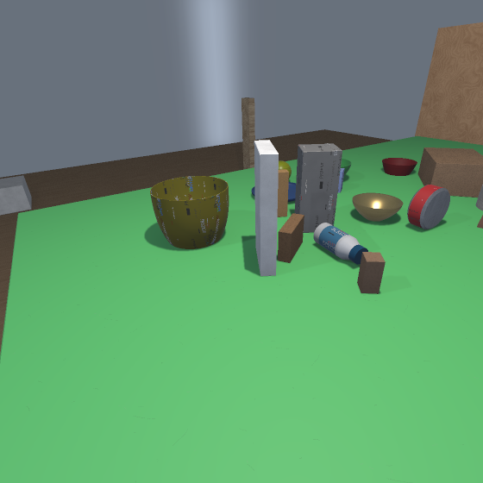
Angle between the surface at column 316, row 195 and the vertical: 0°
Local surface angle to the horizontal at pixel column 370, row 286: 90°
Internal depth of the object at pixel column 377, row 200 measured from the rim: 31 millimeters
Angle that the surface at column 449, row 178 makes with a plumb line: 0°
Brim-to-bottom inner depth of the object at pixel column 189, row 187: 96 millimeters
